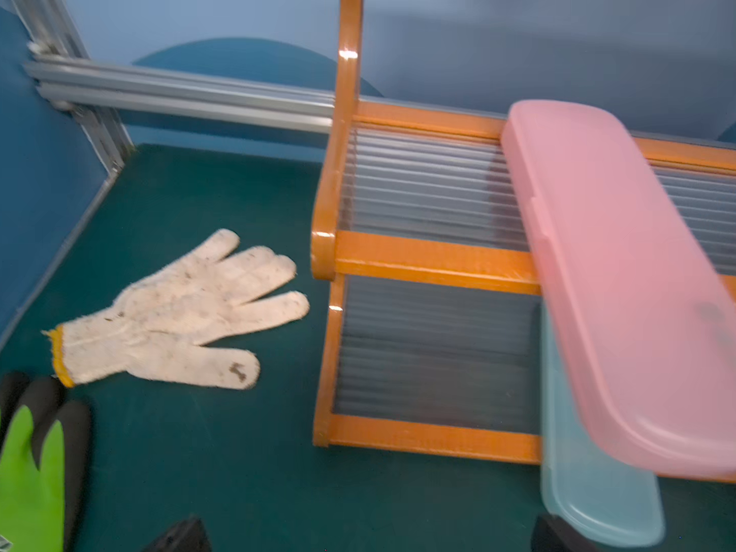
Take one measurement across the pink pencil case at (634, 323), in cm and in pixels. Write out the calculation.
Physical span ~ 19.5 cm
Edges: (509, 115), (724, 471)
Apparent span = sqrt((724 - 509)**2 + (471 - 115)**2) = 416 px
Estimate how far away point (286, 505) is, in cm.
24.4
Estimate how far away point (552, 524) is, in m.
0.09
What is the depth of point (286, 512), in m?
0.24
